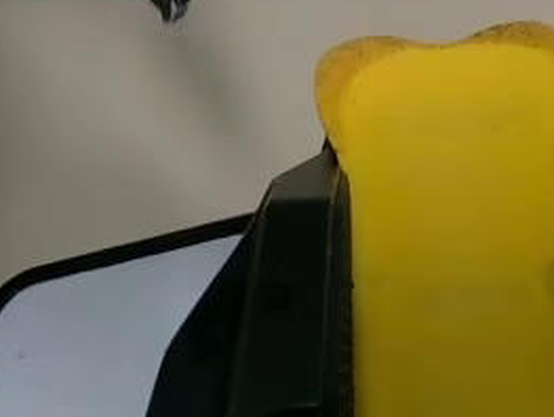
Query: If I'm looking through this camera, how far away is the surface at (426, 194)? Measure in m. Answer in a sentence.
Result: The camera sees the surface at (426, 194) at a depth of 0.085m.
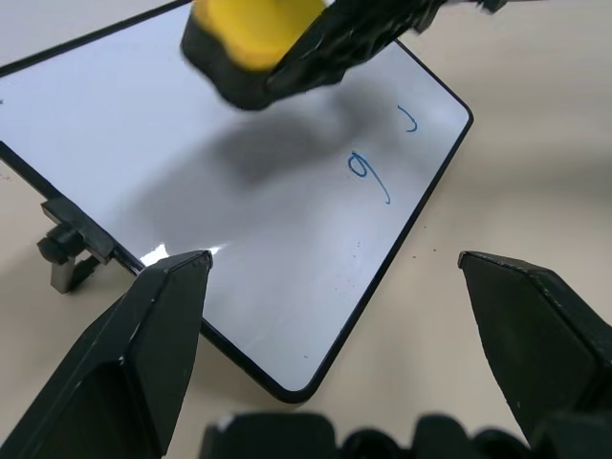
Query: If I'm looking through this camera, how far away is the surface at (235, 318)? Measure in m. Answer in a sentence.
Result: The camera sees the surface at (235, 318) at a depth of 0.154m.
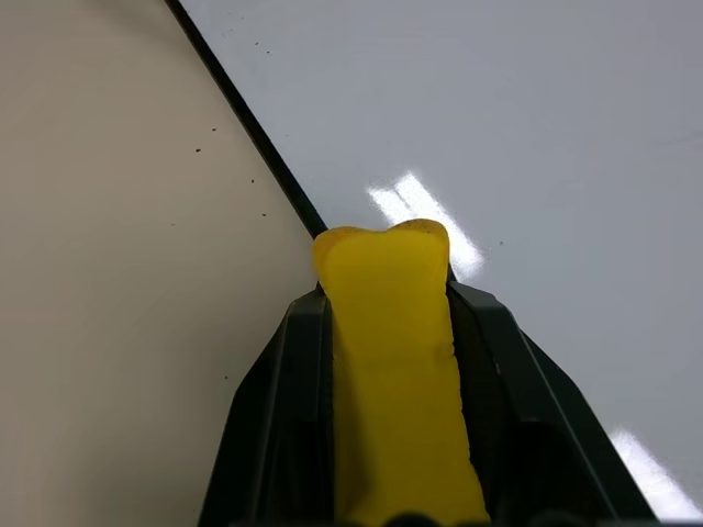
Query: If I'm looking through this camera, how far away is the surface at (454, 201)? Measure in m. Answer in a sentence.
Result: The camera sees the surface at (454, 201) at a depth of 0.123m.
